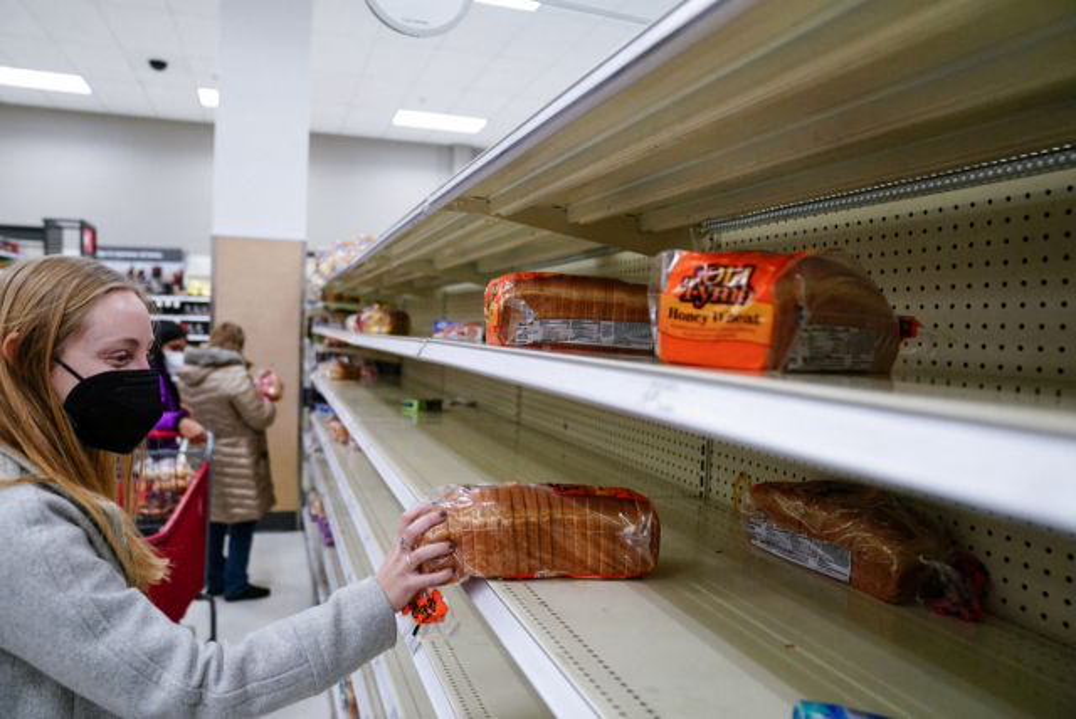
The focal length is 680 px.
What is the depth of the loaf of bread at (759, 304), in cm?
81.6
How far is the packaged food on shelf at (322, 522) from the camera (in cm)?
444.5
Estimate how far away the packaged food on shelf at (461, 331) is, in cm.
213.1
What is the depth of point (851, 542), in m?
1.090
